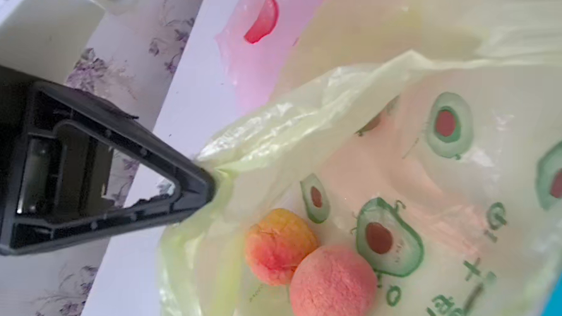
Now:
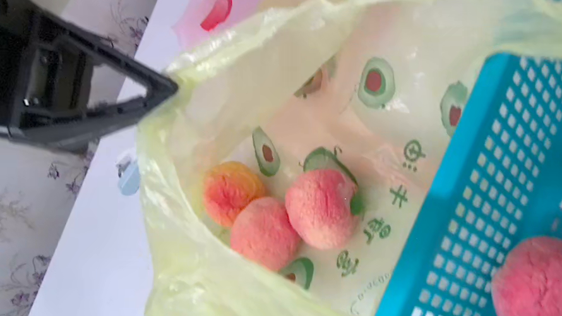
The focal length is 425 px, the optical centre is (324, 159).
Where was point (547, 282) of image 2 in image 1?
out of view
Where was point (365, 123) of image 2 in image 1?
[434, 176]
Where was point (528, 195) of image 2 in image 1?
out of view
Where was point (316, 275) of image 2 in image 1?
out of view
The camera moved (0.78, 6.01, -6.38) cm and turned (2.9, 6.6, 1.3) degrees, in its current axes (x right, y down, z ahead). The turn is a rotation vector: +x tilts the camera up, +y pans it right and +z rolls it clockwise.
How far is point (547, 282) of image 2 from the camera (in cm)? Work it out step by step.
Match in image 1: out of view, so can't triangulate
Estimated depth ≈ 24.7 cm
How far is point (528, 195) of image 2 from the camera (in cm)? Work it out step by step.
Match in image 1: out of view, so can't triangulate
Estimated depth ≈ 30.8 cm
